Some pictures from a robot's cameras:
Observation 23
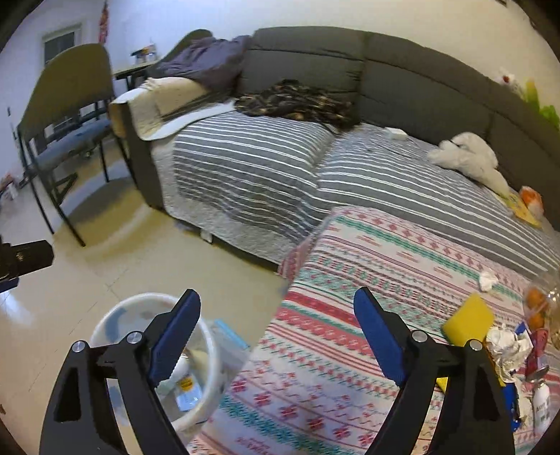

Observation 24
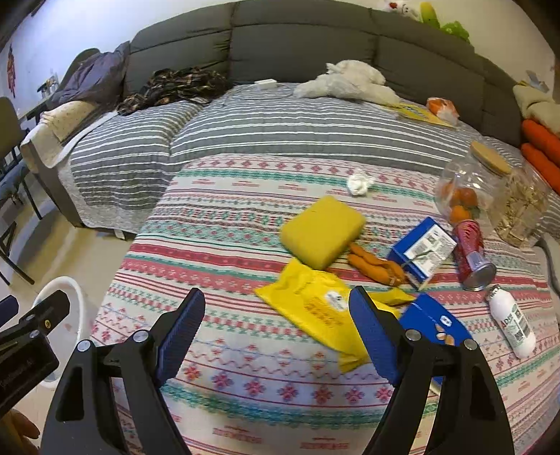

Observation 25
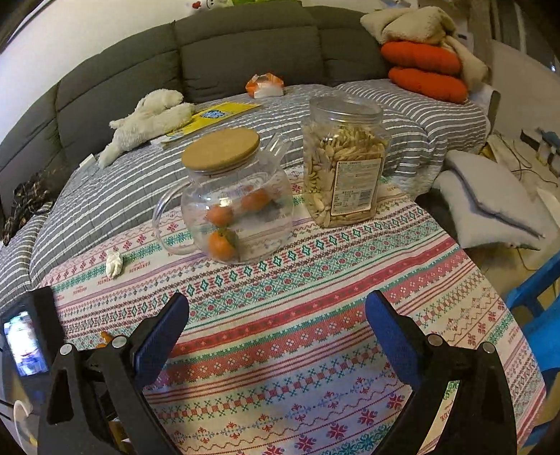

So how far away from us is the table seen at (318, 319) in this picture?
20.0 cm.
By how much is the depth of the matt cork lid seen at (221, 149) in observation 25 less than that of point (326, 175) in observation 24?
13.5 cm.
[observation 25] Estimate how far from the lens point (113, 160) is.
44.5 cm.
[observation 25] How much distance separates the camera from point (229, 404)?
14.7 cm.
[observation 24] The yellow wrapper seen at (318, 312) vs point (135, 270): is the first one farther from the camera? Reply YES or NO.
NO.
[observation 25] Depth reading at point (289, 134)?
38.6 cm.
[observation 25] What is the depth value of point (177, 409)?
14.1 cm.
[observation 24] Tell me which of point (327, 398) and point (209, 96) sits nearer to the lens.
Point (327, 398).
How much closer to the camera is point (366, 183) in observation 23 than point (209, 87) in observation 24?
20.2 cm.
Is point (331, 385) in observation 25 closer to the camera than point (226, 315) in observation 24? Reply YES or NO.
YES.
